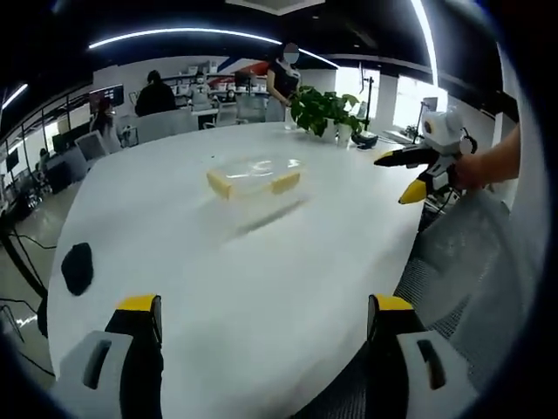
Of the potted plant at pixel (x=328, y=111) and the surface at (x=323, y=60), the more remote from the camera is the surface at (x=323, y=60).
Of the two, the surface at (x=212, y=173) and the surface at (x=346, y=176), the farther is the surface at (x=346, y=176).
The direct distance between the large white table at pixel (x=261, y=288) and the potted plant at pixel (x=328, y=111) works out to 82.3 cm.
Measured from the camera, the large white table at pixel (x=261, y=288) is 20.1 cm away.
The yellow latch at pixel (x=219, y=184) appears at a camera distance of 26.3 cm.
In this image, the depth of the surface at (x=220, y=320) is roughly 16.3 cm.
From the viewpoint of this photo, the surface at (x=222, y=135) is 86.2 cm away.
